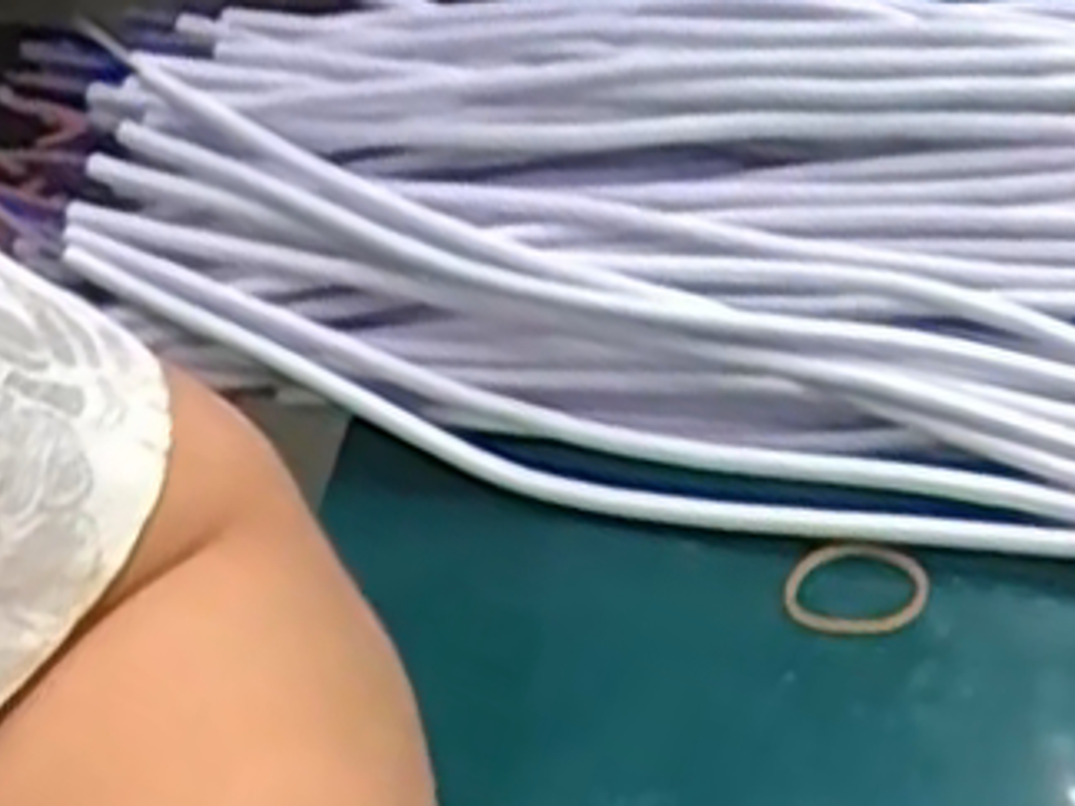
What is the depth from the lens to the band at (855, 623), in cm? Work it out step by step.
Edges: (782, 589), (930, 589)
True size parallel to the image plane: about 3.3 cm
Size in the image = 930 - 782 = 148 px
Focal length: about 1880 px
Depth = focal length * true size / size in the image = 1880 * 3.3 / 148 = 41.9 cm
